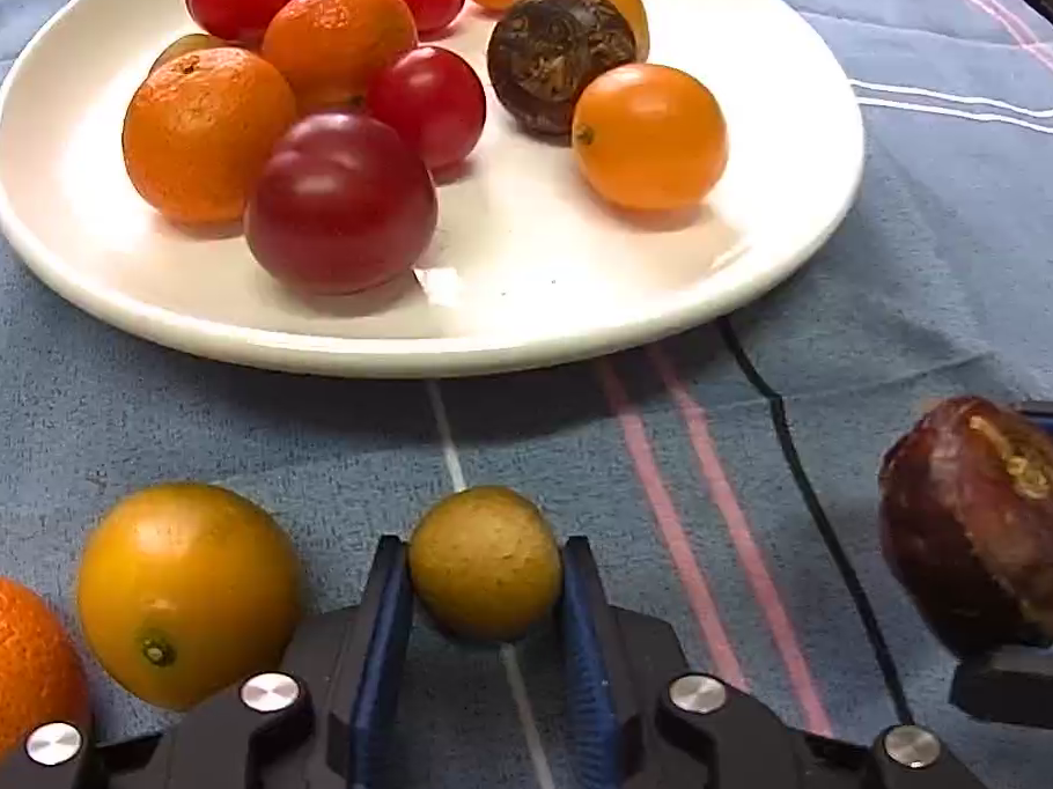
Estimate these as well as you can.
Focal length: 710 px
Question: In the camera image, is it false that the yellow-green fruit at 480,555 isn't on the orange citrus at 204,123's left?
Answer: no

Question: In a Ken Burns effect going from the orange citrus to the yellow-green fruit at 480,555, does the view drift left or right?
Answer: right

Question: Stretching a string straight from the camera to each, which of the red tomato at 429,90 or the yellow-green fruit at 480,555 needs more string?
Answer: the red tomato

